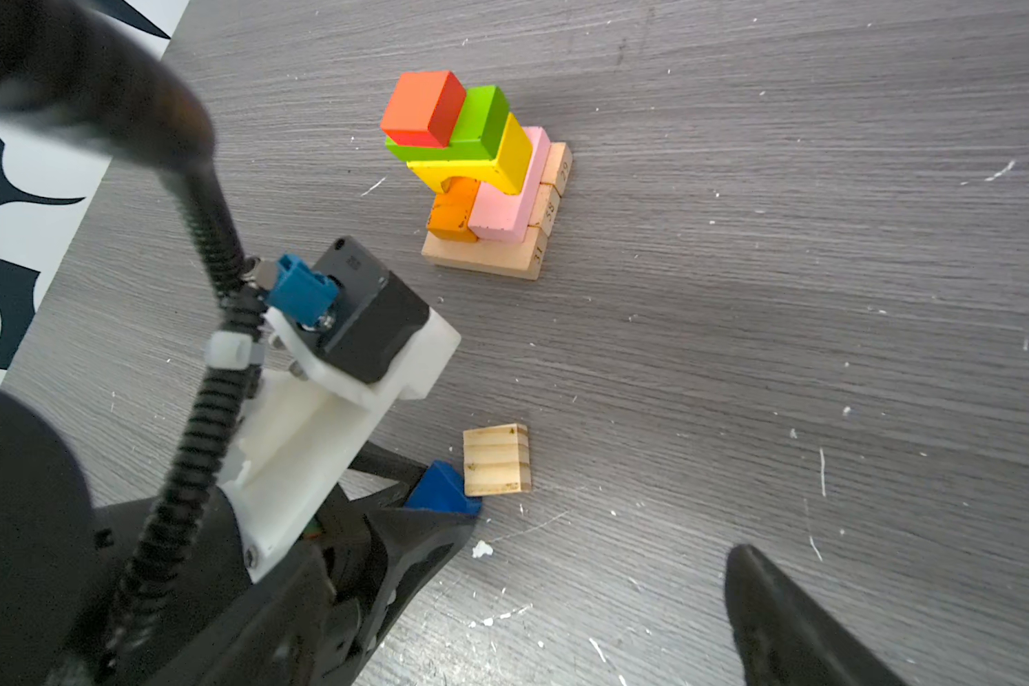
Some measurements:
The tower at <477, 171> appears at a camera distance of 235 mm.
The width of the red square at <423, 107> is 34 mm.
The distance separating the tower at <477, 171> and the red square at <423, 107> is roughly 39 mm.
